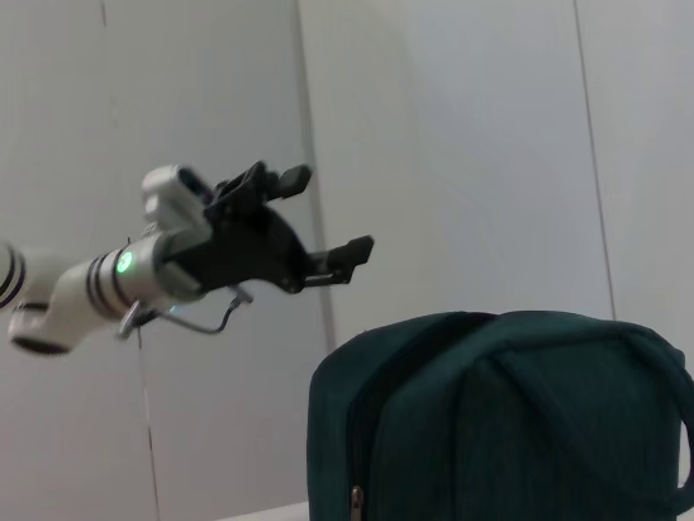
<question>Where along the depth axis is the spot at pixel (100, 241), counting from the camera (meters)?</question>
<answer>1.39</answer>
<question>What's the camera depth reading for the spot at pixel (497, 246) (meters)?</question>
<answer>0.95</answer>
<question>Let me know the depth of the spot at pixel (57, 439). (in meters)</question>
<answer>1.34</answer>
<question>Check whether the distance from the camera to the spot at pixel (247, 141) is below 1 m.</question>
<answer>No.</answer>
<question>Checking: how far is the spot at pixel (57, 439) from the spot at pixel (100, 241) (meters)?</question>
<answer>0.35</answer>
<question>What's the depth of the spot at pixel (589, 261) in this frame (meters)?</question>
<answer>0.80</answer>
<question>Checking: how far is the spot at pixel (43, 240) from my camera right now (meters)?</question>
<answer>1.36</answer>
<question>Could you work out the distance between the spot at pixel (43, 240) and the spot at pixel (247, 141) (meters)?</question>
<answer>0.41</answer>
